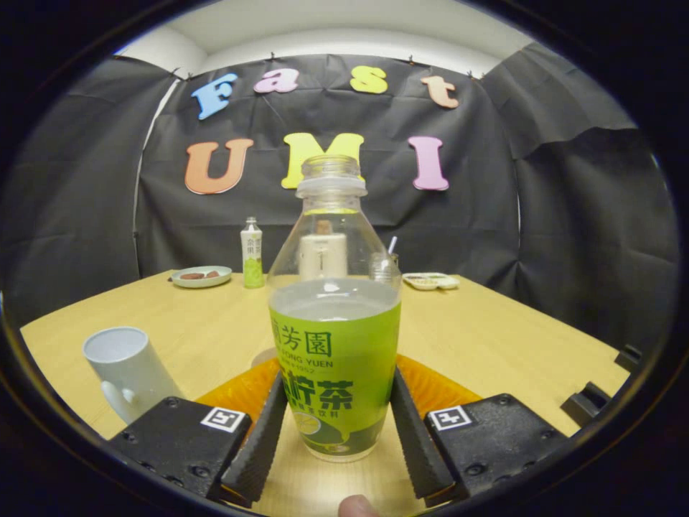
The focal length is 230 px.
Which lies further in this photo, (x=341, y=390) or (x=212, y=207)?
(x=212, y=207)

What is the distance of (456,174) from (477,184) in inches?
4.26

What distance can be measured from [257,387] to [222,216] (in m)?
0.903

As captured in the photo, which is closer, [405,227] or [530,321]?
[530,321]

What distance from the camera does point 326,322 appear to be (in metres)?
0.088

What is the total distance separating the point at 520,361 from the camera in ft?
0.721

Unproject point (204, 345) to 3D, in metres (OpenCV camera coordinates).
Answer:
(-0.204, 0.145, 0.268)

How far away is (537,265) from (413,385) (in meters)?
0.974

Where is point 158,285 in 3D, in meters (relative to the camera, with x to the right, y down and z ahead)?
(-0.593, 0.095, 0.556)

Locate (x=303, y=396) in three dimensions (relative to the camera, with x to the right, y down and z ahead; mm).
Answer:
(-20, 78, 94)

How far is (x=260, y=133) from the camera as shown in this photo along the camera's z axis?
2.688ft

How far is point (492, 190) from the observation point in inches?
31.86

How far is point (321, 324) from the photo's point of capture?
0.288 feet

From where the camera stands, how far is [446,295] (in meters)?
0.553

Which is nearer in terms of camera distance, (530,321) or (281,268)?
(281,268)

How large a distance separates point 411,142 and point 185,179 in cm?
101.0

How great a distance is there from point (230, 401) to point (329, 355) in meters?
0.057

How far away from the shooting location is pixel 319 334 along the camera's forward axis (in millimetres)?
88

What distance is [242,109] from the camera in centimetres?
79.2

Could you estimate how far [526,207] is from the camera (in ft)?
2.451

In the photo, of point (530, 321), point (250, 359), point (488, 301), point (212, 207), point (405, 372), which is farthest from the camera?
point (212, 207)

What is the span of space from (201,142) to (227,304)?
0.920 metres

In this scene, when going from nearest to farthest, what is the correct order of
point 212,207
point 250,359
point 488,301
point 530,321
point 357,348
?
point 357,348, point 250,359, point 530,321, point 488,301, point 212,207
